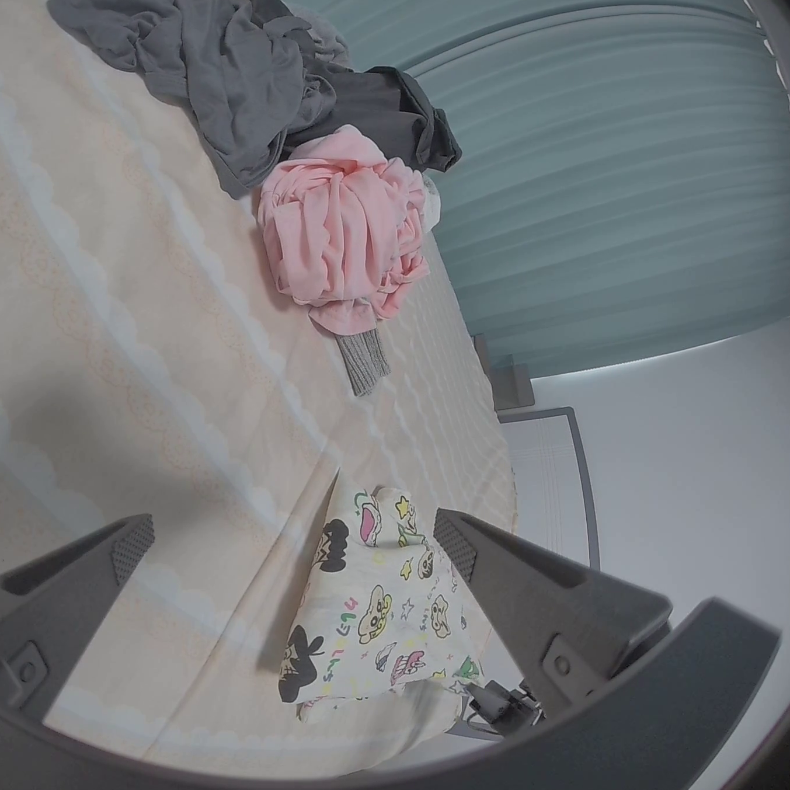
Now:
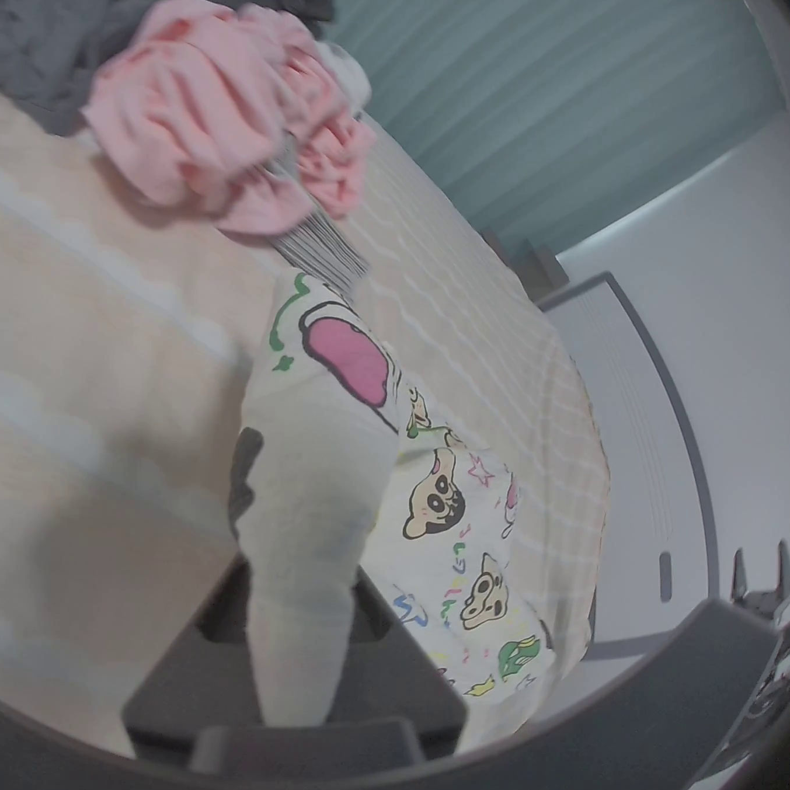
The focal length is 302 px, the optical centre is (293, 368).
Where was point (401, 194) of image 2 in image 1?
[423, 297]
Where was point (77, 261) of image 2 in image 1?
[236, 323]
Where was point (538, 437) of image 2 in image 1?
hidden
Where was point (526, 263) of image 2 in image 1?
[503, 375]
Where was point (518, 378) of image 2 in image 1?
[460, 474]
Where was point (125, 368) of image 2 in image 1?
[251, 407]
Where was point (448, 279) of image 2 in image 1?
[433, 381]
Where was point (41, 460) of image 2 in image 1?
[199, 454]
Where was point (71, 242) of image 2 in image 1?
[234, 306]
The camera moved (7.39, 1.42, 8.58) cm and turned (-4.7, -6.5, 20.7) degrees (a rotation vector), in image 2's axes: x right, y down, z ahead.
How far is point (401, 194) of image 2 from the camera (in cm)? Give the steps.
In image 1: (423, 297)
Lens distortion: too large to triangulate
Depth ≈ 51.5 cm
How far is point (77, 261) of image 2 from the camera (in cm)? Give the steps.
In image 1: (236, 323)
Lens distortion: too large to triangulate
Depth ≈ 11.9 cm
